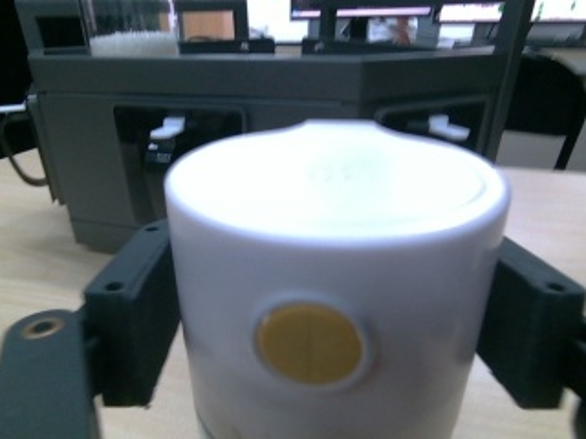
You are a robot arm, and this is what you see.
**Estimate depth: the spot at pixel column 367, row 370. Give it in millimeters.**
64 millimeters, roughly.

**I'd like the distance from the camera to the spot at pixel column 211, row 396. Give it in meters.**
Its depth is about 0.078 meters.

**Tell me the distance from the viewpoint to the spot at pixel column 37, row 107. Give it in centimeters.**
I'd estimate 34.0 centimeters.

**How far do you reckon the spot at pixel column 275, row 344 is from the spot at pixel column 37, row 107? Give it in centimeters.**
The distance is about 37.5 centimeters.

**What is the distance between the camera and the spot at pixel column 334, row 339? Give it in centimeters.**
Somewhere near 6.1 centimeters.

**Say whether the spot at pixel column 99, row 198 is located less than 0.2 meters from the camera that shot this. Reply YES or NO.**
NO.

